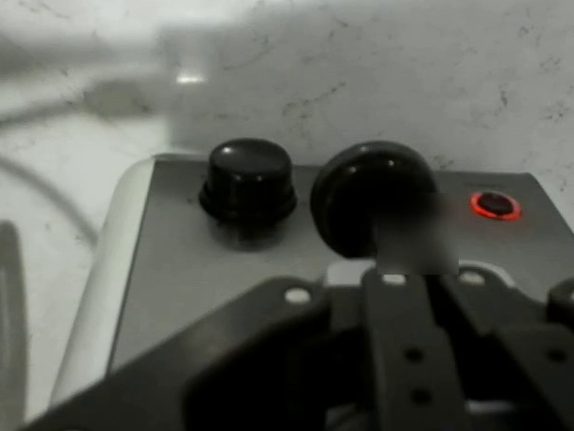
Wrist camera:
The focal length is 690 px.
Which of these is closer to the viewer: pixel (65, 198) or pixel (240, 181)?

pixel (240, 181)

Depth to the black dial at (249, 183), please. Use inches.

7.7

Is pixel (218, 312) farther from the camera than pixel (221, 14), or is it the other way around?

pixel (221, 14)

